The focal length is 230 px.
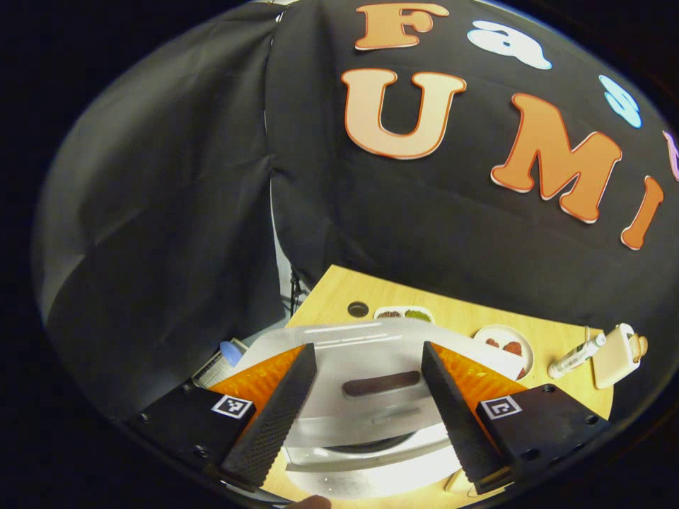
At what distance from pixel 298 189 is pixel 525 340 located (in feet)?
2.848

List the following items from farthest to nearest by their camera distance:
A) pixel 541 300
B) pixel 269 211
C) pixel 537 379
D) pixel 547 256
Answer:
pixel 269 211
pixel 541 300
pixel 547 256
pixel 537 379

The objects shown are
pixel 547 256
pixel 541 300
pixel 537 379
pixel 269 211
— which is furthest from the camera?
pixel 269 211

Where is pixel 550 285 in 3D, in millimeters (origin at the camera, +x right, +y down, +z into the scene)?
(646, 111, 465)

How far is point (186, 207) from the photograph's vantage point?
1.580 ft

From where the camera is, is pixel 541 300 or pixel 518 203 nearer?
pixel 518 203

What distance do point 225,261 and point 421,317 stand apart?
60.8cm

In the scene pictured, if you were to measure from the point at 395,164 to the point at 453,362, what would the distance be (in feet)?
1.848

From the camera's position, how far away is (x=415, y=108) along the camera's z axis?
0.427 meters

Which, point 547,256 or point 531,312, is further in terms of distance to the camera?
point 531,312

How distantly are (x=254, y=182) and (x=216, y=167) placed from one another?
6.23 inches

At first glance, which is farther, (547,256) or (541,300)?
(541,300)

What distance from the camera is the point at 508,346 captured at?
40.6 centimetres

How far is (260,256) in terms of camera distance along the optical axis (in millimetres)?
826

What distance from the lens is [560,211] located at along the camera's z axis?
0.360 metres

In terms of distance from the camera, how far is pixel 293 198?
2.482 ft

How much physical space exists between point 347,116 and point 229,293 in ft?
2.426

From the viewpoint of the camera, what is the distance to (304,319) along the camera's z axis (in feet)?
1.776

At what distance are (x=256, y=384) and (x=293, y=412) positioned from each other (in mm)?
27

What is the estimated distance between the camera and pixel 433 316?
54.7 cm

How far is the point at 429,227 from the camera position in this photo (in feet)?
1.951

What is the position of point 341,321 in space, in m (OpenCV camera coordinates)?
(0.001, 0.187, 0.537)

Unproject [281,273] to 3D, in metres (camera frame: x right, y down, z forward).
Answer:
(-0.284, 0.102, 1.066)
